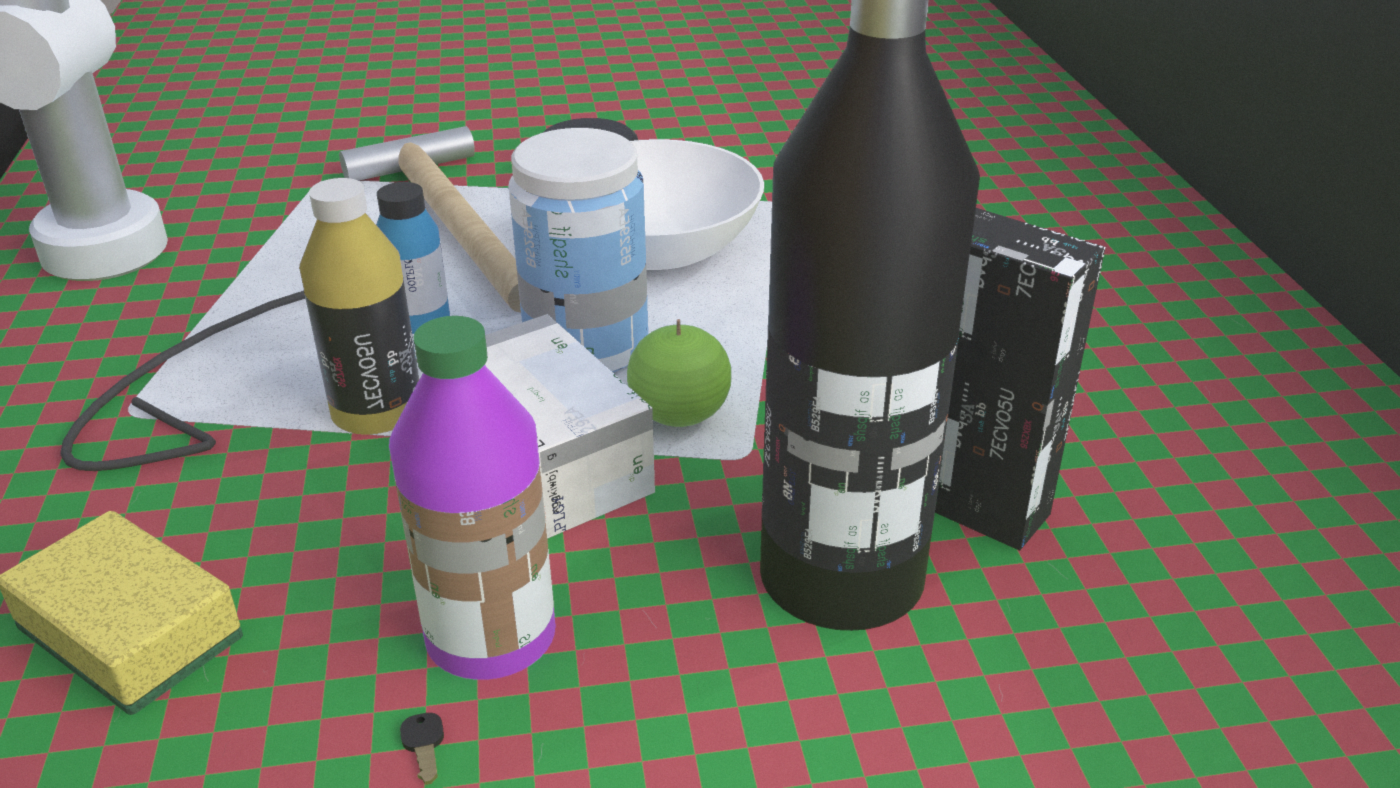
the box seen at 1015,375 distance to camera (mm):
633
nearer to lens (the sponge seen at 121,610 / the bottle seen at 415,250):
sponge
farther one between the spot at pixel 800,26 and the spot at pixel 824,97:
spot at pixel 800,26
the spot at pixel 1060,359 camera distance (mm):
618
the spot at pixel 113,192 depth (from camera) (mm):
923
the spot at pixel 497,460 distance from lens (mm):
546
